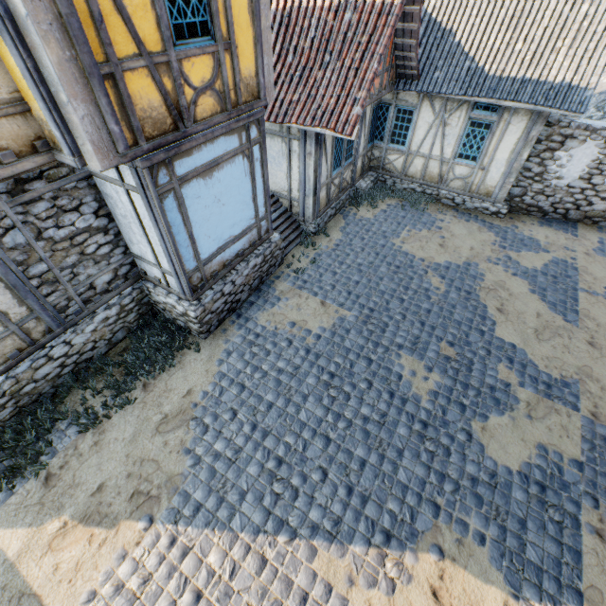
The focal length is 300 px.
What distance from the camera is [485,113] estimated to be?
9359 millimetres

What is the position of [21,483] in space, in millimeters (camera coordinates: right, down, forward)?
(-4721, 3023, 5078)

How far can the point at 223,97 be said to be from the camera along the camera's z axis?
17.4ft

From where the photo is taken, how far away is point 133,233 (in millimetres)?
5965

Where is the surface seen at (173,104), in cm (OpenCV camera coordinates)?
(-196, -300, 459)

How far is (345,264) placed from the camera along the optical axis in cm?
900

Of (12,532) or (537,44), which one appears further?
(537,44)

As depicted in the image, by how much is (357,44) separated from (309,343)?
685cm

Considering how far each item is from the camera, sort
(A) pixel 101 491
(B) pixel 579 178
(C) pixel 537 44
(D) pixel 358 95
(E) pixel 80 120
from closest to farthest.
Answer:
(E) pixel 80 120 → (A) pixel 101 491 → (D) pixel 358 95 → (C) pixel 537 44 → (B) pixel 579 178

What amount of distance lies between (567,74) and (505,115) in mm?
1496

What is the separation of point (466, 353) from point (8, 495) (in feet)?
29.5

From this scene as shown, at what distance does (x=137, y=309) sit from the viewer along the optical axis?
7078mm

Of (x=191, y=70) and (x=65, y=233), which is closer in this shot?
(x=191, y=70)

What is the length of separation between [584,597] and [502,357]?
3.94 m

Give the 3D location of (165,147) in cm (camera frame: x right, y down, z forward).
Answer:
(-212, -240, 467)

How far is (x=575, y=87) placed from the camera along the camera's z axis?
26.3ft

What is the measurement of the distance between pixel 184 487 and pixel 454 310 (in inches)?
281

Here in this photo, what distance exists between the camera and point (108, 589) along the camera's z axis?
13.9ft

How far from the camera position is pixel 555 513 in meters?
4.88

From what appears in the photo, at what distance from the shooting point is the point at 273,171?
923 cm

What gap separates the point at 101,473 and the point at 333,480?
3.97m

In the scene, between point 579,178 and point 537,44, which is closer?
point 537,44

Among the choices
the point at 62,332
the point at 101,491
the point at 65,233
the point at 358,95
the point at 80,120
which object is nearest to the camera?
the point at 80,120
